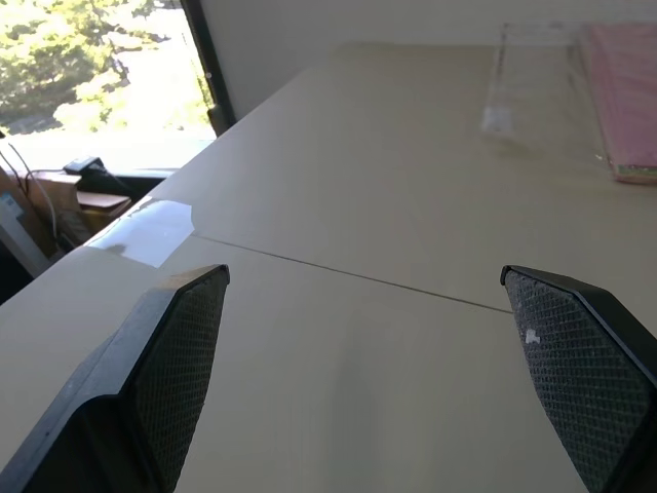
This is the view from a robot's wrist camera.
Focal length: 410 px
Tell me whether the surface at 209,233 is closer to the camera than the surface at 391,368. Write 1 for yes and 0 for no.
0
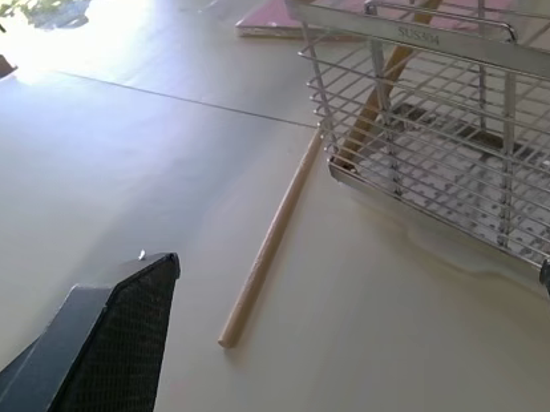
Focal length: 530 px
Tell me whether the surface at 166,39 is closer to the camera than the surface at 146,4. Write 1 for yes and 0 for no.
1
